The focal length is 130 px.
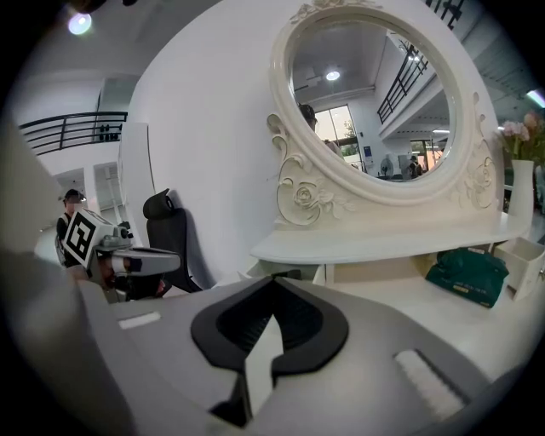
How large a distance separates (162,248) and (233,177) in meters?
0.73

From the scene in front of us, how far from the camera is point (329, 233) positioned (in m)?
0.30

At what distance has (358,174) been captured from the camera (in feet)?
0.80

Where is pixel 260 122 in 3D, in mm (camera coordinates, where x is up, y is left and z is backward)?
(296, 47, -356)

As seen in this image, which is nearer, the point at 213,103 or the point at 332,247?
the point at 332,247

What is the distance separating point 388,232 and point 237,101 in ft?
1.98

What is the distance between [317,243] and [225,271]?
586mm

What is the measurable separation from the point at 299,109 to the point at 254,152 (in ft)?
0.63

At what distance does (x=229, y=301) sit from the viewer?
62 mm

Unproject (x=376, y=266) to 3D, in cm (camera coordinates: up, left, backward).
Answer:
(-12.4, -24.8, -25.3)

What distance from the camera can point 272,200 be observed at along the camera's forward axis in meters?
0.41

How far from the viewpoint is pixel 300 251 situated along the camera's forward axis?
25.1cm

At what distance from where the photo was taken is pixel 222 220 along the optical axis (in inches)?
21.54

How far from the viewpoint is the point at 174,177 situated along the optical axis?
669 millimetres

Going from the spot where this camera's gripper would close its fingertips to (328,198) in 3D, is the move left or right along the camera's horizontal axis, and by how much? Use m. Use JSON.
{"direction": "right", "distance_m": 0.136}

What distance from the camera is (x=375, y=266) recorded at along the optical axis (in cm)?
25.3

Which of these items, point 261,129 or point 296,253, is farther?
point 261,129

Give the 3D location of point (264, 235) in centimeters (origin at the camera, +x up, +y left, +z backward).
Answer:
(-7.4, 3.8, -46.1)

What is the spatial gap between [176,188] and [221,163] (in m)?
0.46

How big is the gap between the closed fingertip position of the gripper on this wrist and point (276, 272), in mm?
193

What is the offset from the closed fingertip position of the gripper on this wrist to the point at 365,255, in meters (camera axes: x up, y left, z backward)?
(-0.014, -0.160, -0.080)

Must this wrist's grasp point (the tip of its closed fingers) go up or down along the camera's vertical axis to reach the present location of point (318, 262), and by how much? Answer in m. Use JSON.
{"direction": "down", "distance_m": 0.031}

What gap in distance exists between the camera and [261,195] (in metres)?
0.42

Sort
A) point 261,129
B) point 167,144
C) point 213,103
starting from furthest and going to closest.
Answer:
1. point 167,144
2. point 213,103
3. point 261,129

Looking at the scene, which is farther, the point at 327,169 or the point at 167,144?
the point at 167,144

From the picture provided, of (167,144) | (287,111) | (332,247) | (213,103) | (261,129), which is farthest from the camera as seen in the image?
(167,144)

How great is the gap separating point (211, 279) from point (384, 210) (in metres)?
0.97
